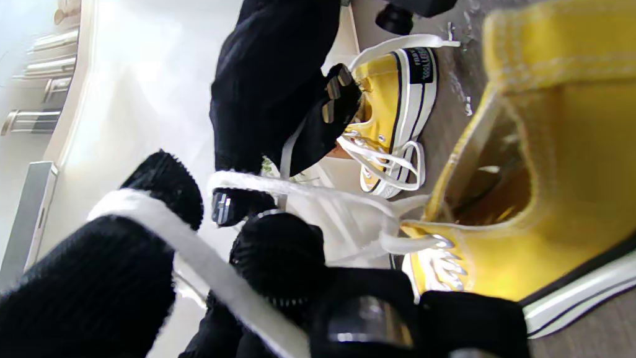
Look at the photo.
> Based on this photo, what's the distance between the white shoelace at (213, 273) and the surface at (254, 33)? Roughly is fine.
130 millimetres
> Estimate how far from the lens the white shoelace at (213, 273) is. Roughly is fine.
66 millimetres
> is the surface at (416, 82) behind the surface at (72, 17) depth-wise
no
> Report the depth value at the surface at (372, 110). Roughly is fine.
340 millimetres
> Which of the surface at (191, 322) or the surface at (4, 100) is the shorter distance from the camera?
the surface at (191, 322)
> Say the depth of the surface at (254, 33). Roughly is fine.
162 millimetres
> For this image, determine the depth of the surface at (69, 159). Roughly is fine.
500 millimetres
> Next, the distance between the surface at (72, 17) and the surface at (69, 159). Roughly is fine.
298 millimetres
